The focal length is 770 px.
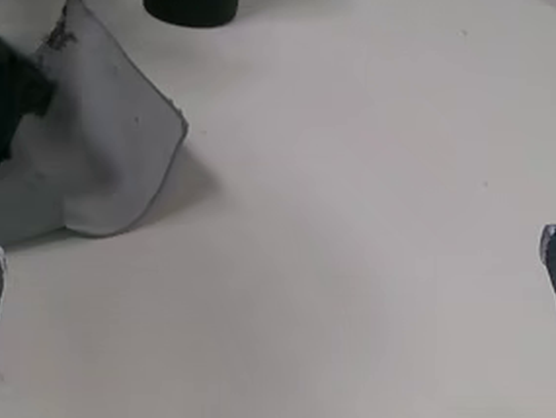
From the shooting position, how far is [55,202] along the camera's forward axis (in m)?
0.284

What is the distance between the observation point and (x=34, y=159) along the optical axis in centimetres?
31.9

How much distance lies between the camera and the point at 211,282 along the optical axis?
0.283 m

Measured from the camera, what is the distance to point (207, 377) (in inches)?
9.65

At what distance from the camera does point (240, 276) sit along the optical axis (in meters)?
0.288

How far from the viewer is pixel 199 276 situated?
11.19 inches

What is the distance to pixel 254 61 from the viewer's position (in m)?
0.454

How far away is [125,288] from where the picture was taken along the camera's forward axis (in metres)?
0.272

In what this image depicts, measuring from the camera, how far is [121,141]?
0.324m
